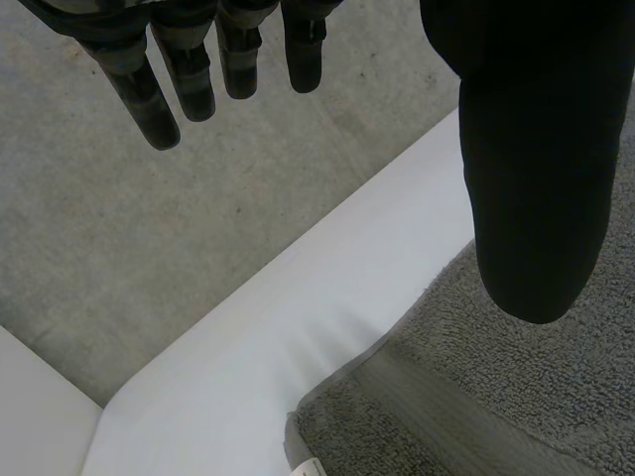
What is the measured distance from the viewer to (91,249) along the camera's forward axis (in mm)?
568

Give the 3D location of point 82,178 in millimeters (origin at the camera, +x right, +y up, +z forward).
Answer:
(-335, 90, 550)

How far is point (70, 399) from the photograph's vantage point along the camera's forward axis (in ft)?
1.79

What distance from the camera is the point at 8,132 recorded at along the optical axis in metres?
0.51

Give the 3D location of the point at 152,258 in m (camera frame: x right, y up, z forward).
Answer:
(-0.256, -0.026, 0.598)

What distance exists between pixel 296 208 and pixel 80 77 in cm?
36.0

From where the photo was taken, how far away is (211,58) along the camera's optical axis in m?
0.58

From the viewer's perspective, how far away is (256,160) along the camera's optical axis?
0.63m

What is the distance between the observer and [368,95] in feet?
2.21

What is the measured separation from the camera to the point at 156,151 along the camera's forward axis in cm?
57.6

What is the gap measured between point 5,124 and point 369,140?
0.54 metres

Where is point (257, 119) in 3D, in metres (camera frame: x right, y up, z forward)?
(-0.097, 0.194, 0.618)

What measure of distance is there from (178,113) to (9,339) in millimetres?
396

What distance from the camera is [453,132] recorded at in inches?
25.49

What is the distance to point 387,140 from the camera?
27.54 inches

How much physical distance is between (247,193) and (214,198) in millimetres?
52

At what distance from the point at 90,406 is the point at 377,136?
2.063 feet

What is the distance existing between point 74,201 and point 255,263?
27.9 cm
